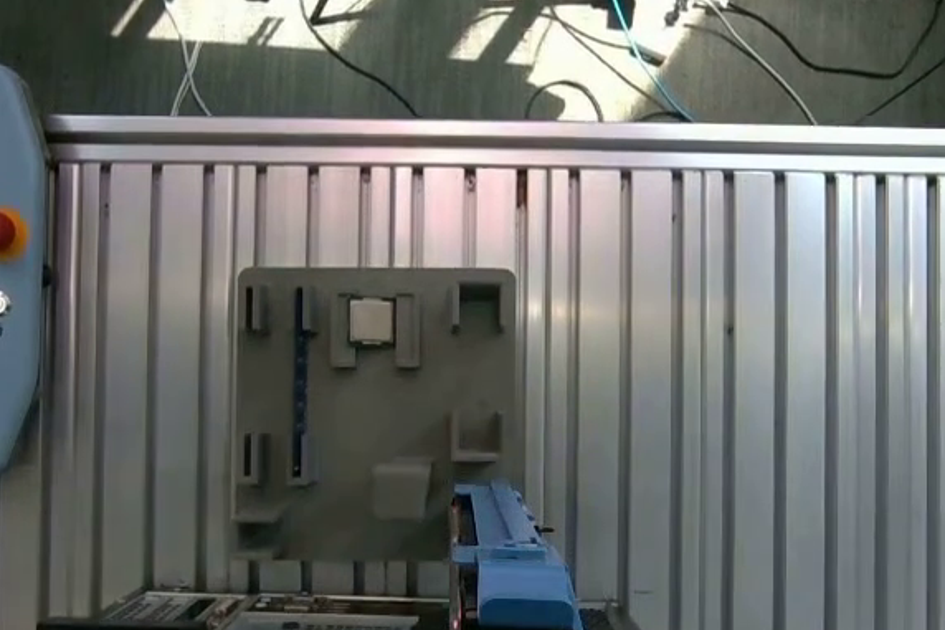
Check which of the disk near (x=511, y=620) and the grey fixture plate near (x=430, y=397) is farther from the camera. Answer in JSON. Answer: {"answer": "grey fixture plate"}
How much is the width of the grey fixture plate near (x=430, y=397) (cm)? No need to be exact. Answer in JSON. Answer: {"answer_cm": 22}
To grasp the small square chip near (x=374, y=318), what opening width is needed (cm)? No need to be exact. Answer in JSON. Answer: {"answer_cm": 3}
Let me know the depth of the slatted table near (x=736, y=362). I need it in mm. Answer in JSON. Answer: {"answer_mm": 502}
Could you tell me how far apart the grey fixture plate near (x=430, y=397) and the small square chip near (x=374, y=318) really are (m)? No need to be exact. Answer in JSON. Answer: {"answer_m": 0.07}
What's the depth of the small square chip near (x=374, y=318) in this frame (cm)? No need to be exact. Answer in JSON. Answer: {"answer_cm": 48}
